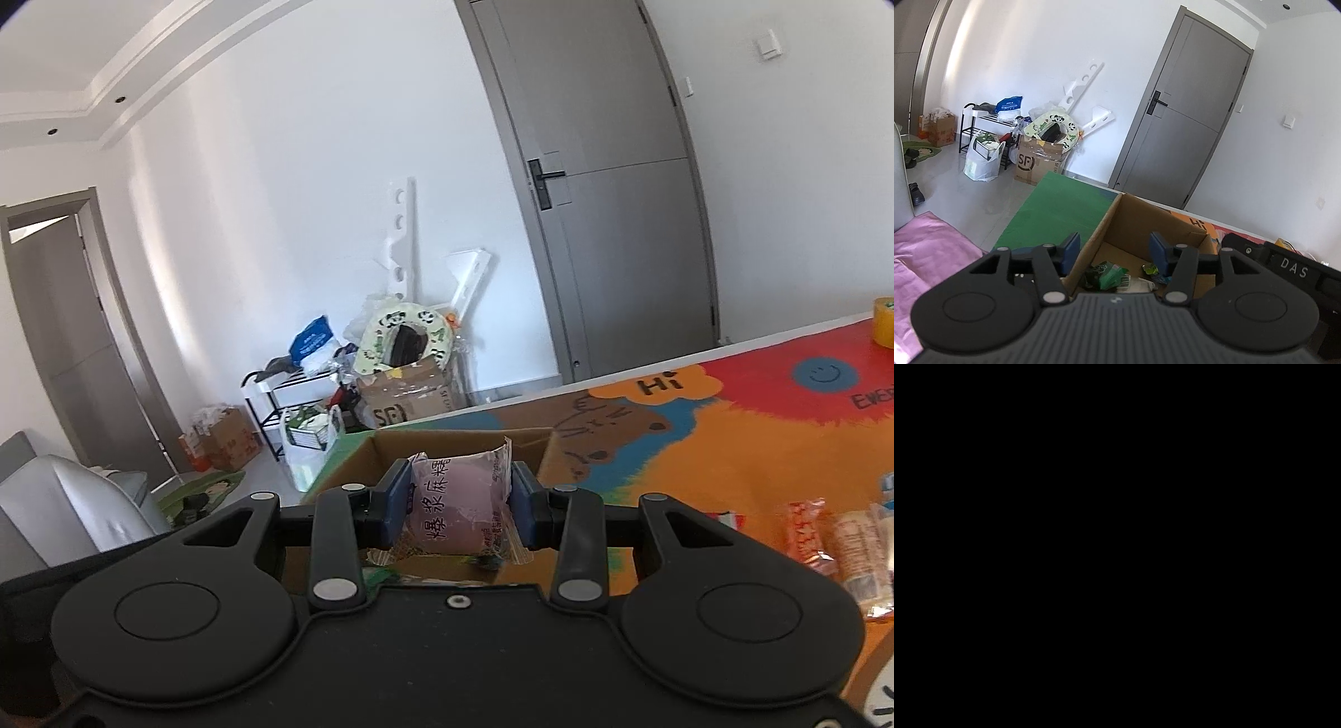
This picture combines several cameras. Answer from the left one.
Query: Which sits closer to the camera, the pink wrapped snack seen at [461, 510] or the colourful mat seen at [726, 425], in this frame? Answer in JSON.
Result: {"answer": "pink wrapped snack"}
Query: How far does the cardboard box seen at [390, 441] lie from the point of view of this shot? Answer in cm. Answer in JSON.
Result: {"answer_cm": 32}
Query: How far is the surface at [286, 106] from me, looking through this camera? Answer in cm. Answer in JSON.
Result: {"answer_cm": 161}
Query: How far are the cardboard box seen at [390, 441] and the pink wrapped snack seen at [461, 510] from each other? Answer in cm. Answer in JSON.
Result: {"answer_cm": 20}
